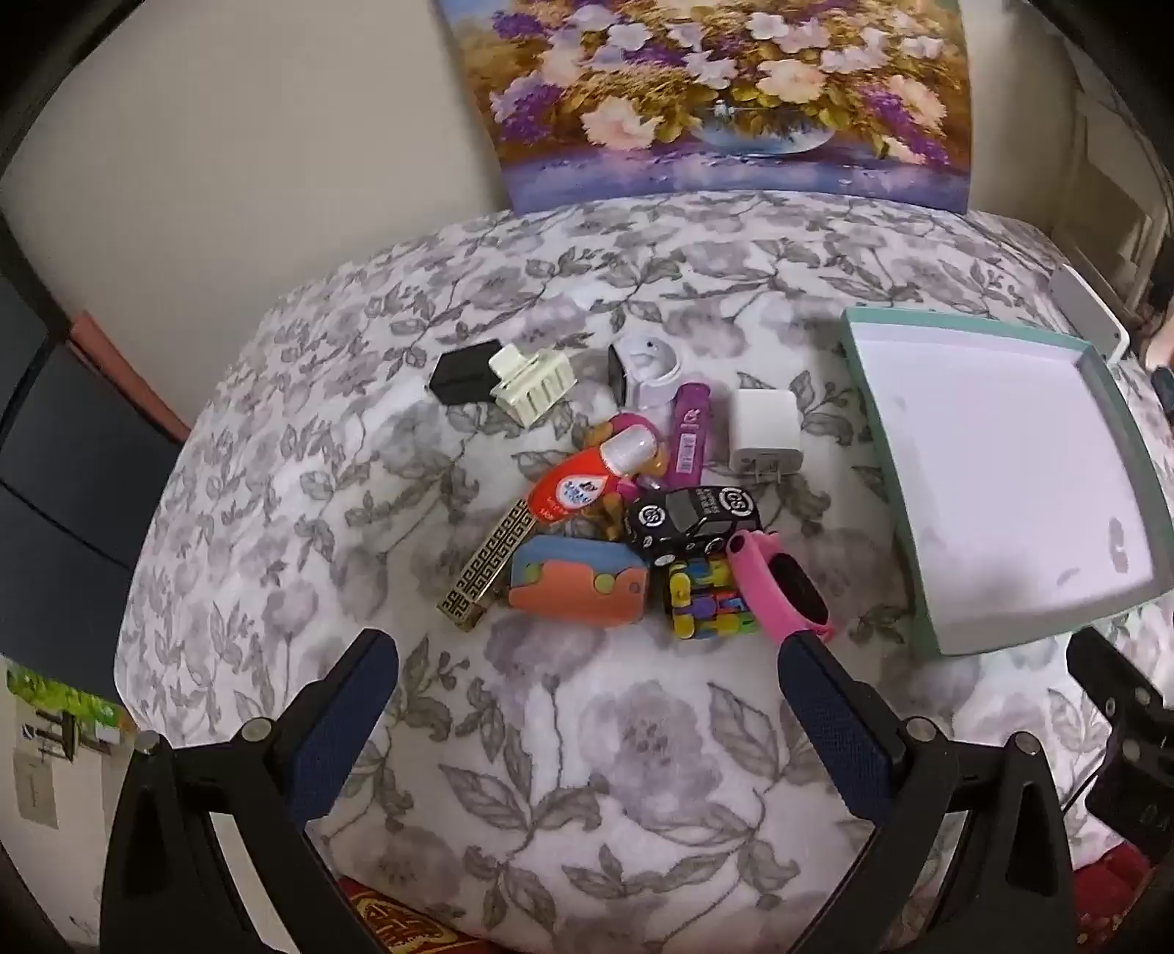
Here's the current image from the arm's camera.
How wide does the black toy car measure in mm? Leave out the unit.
32

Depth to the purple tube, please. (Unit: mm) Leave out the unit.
267

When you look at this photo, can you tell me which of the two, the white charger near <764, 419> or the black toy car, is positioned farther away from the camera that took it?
white charger

